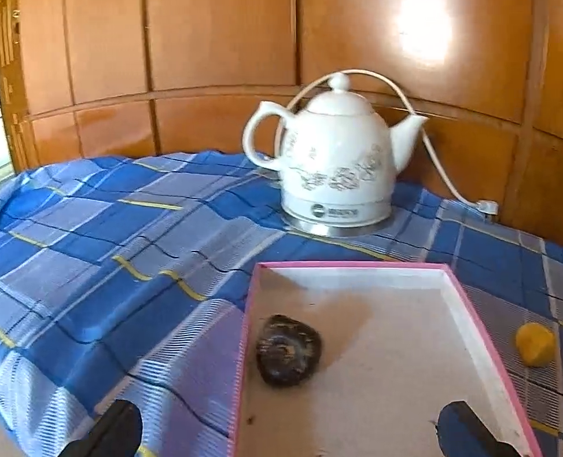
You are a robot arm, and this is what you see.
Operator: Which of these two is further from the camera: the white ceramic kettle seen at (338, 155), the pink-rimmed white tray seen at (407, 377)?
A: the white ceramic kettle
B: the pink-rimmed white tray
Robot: A: the white ceramic kettle
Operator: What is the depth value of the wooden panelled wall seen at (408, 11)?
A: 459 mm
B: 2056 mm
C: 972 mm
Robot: A: 459 mm
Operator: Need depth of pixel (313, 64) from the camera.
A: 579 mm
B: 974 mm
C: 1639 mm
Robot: A: 579 mm
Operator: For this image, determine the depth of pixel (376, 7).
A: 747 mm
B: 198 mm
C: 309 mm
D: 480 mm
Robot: D: 480 mm
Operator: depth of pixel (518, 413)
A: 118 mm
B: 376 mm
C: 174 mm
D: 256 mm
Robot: C: 174 mm
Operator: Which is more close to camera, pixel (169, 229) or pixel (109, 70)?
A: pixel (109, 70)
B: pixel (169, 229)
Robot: B: pixel (169, 229)
